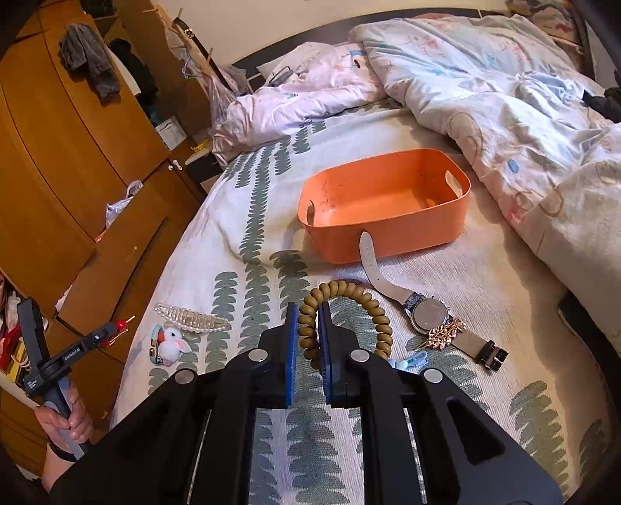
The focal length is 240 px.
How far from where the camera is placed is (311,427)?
0.541ft

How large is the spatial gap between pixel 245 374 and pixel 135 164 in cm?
148.5

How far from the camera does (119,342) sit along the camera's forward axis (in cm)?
73.0

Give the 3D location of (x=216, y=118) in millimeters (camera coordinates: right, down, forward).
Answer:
(-481, -700, 1086)

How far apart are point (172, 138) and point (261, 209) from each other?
147.4 cm

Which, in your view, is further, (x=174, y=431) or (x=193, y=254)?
(x=193, y=254)

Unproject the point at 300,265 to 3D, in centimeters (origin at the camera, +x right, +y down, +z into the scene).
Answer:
(-0.8, 2.1, 31.6)

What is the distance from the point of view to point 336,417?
0.162 m

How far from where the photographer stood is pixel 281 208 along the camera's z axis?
1.474 ft

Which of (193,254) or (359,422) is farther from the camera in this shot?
(193,254)

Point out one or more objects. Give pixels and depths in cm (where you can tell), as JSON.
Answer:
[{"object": "crumpled duvet", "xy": [505, 97]}, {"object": "orange basket", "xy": [388, 229], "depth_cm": 22.2}, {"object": "bunny hair tie", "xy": [171, 344]}, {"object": "gold chain", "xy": [443, 334]}, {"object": "olive spiral hair tie", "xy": [352, 294]}, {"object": "wristwatch", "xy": [427, 313], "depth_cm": 19.8}]

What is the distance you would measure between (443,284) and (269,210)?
1.145ft

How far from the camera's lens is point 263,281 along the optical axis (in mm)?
341

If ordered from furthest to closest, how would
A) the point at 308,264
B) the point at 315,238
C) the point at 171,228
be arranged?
the point at 171,228
the point at 308,264
the point at 315,238

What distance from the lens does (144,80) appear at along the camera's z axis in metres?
1.022

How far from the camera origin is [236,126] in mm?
774

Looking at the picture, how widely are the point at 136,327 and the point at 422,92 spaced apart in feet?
4.370

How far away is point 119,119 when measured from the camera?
91.3cm
